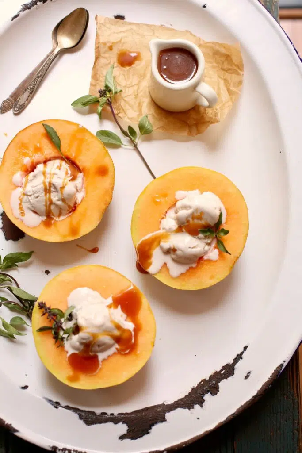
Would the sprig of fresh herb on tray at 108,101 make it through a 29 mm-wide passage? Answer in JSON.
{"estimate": false}
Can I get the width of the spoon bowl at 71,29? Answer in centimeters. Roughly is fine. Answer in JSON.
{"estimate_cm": 3}
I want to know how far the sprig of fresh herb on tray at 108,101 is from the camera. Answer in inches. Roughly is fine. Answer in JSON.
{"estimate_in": 26}
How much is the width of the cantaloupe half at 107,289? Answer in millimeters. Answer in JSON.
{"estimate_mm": 121}
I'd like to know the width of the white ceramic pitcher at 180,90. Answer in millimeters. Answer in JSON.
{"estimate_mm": 78}
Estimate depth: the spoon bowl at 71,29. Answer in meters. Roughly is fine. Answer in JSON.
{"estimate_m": 0.67}
